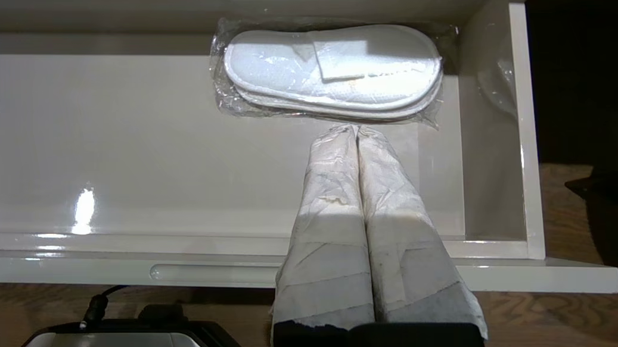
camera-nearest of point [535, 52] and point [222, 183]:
Point [222, 183].
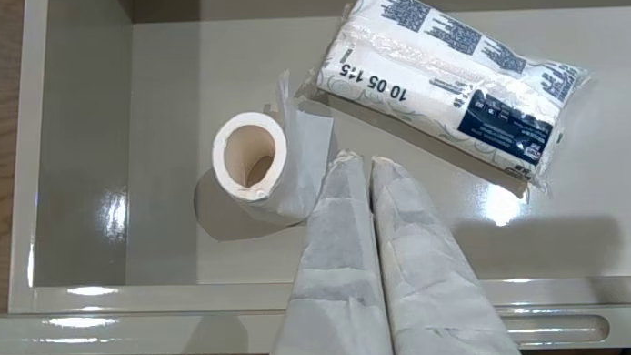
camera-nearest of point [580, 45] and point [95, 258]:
Point [95, 258].
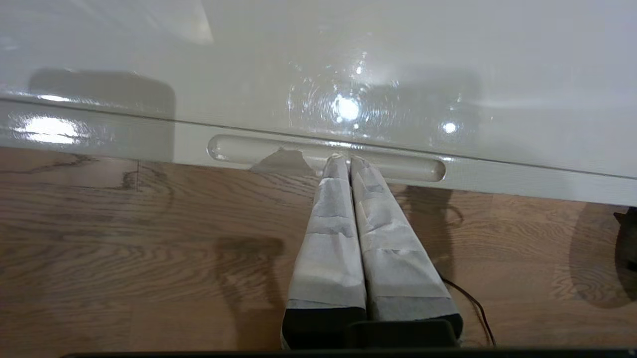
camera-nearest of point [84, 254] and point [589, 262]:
Point [84, 254].
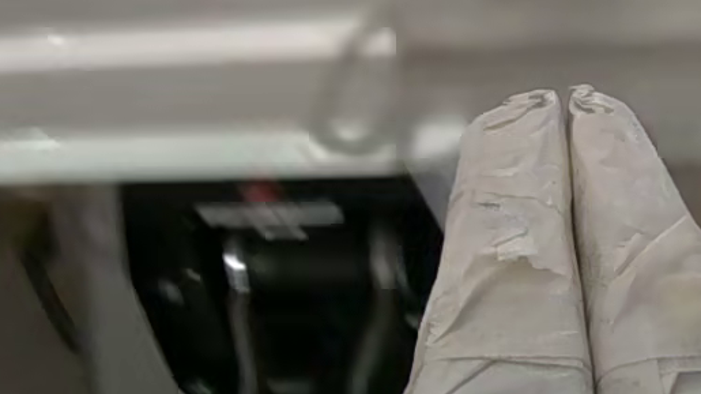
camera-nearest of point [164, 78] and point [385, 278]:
Point [164, 78].
